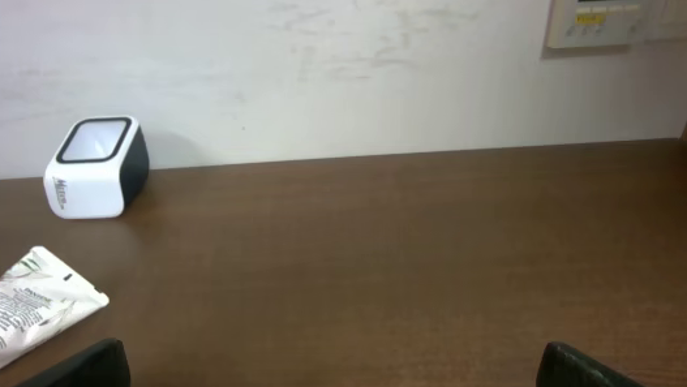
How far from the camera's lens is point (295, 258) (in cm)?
41.2

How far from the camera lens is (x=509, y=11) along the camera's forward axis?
54.8 centimetres

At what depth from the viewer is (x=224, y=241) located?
0.44 metres

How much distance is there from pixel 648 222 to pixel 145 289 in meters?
0.51

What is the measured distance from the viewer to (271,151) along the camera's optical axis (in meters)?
0.62

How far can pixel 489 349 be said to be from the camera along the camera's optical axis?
30.8cm

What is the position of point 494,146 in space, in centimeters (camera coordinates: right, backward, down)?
(22.5, -64.0, -7.0)

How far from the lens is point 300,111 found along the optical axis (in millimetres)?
592

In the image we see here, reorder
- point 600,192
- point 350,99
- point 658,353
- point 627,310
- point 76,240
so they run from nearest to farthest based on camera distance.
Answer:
point 658,353 → point 627,310 → point 76,240 → point 600,192 → point 350,99

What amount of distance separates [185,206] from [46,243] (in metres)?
0.15

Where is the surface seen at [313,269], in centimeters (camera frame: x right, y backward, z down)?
(-2.9, -39.7, 7.1)

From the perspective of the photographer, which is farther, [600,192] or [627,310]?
[600,192]

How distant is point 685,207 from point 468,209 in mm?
239

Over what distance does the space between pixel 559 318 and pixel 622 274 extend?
9.4 cm

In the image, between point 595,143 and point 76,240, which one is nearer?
point 76,240

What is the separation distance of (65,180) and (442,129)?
0.49 meters

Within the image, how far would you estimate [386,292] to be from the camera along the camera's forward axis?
0.37m

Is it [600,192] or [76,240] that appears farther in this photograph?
[600,192]

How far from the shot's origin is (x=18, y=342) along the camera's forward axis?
30.0cm

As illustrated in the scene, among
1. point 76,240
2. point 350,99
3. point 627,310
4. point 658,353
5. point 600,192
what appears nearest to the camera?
point 658,353

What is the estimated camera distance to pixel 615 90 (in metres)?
0.61

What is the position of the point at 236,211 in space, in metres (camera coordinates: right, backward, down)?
(-0.127, -0.497, 0.022)

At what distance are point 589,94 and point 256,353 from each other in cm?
57.5
